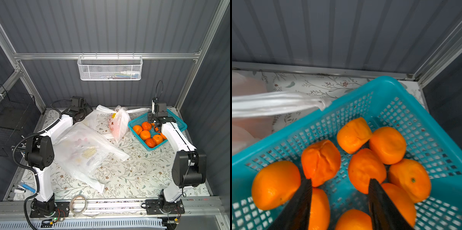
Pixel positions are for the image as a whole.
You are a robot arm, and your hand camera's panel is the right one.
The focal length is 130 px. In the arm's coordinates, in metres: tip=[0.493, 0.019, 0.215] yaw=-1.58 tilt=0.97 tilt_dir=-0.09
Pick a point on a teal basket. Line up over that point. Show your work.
Teal basket: pixel (426, 135)
Going straight down, the gripper lands at: (331, 187)
Error right in the image ≈ 0.171 m
Error up in the image ≈ 0.082 m
Image right, in the arm's axes = (cos(yaw), sin(yaw)) = (cos(-1.58), sin(-1.58)) = (-0.009, -1.000)
Image up, in the arm's axes = (-sin(yaw), cos(yaw)) = (1.000, -0.009)
Move = error right * image right + error up * image up = 0.171 * (-0.009, -1.000) + 0.082 * (1.000, -0.009) = (0.080, -0.172) m
Goal = tip + move = (0.493, 0.019) + (0.080, -0.172) = (0.573, -0.153) m
Length of the move = sqrt(0.080^2 + (-0.172)^2) = 0.190 m
Lined up before the move (within 0.02 m)? 0.190 >= 0.02, so no
